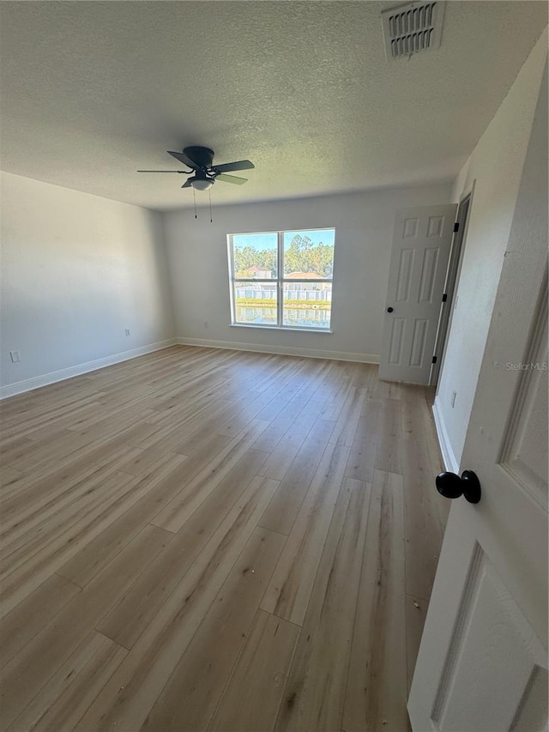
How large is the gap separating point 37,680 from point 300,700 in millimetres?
922

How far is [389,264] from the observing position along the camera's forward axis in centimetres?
379

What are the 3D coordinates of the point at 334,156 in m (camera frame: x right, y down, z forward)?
(0.59, -2.03, 2.79)

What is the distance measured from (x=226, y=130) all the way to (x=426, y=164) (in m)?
2.11

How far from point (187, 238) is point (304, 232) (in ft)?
7.21

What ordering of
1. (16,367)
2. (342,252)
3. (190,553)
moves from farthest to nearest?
(342,252), (16,367), (190,553)

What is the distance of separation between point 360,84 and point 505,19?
70 cm

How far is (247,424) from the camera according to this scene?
2.77 meters

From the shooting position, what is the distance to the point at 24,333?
3.54m

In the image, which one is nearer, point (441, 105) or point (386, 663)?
point (386, 663)

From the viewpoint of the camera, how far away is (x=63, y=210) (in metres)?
3.79

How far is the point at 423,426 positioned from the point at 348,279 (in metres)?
2.58

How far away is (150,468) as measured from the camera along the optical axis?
2.12 metres

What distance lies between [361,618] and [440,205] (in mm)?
3805

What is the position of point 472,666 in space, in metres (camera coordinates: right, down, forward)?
(0.42, 0.64, 0.61)

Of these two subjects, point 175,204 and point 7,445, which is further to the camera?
point 175,204

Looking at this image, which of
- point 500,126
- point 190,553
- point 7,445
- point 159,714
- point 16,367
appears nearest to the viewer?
point 159,714

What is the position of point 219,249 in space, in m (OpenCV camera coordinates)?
(-0.99, -2.08, 5.14)

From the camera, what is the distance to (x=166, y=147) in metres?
2.55

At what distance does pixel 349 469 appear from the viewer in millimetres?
2115

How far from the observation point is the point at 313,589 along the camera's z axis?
51.6 inches

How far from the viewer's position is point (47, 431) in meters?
2.65

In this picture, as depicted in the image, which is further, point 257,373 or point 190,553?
point 257,373
